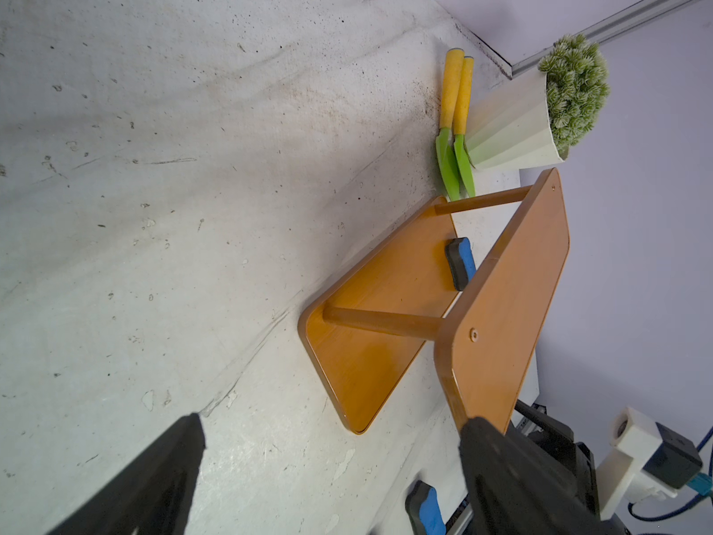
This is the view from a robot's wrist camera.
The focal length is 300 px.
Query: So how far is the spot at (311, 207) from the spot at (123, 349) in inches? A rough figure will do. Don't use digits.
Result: Seven inches
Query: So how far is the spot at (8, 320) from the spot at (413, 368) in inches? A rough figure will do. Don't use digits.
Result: Fourteen inches
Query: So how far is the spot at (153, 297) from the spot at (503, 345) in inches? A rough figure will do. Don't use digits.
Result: Nine inches
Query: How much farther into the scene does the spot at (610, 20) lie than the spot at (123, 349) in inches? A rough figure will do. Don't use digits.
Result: Sixteen inches
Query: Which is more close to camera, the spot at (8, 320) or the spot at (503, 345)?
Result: The spot at (8, 320)
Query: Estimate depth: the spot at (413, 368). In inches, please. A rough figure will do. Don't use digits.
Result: Fifteen inches
